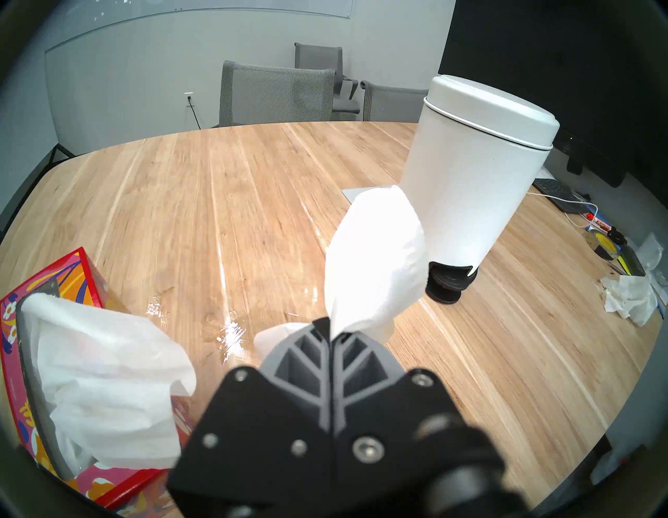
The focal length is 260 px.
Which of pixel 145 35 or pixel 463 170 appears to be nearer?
pixel 463 170

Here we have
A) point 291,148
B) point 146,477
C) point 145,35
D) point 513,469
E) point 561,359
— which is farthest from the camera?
point 145,35

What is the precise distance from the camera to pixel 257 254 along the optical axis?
15.61 inches

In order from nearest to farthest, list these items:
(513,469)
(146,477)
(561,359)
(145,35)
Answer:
(146,477) < (513,469) < (561,359) < (145,35)

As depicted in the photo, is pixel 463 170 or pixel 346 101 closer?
pixel 463 170

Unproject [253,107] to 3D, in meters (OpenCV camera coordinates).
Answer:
(-0.320, -0.609, 0.974)

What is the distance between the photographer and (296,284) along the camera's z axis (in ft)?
1.199

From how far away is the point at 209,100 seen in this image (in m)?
2.113

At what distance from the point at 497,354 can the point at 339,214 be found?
1.161ft

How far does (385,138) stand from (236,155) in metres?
0.527

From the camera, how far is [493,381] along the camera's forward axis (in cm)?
29.0

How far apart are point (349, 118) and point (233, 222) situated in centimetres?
226.6

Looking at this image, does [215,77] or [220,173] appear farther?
[215,77]

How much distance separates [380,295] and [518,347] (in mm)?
343

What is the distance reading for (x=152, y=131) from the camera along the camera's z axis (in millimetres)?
2088

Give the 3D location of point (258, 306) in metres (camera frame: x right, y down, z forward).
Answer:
(-0.097, 0.064, 0.331)

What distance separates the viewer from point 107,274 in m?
0.329

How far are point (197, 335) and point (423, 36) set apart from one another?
334.4cm

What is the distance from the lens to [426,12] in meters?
2.121

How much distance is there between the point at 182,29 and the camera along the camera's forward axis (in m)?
1.618

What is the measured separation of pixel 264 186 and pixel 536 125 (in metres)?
0.481

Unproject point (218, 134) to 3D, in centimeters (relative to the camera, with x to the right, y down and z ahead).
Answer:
(-35.1, -37.9, 73.9)

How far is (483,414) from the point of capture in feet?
0.850
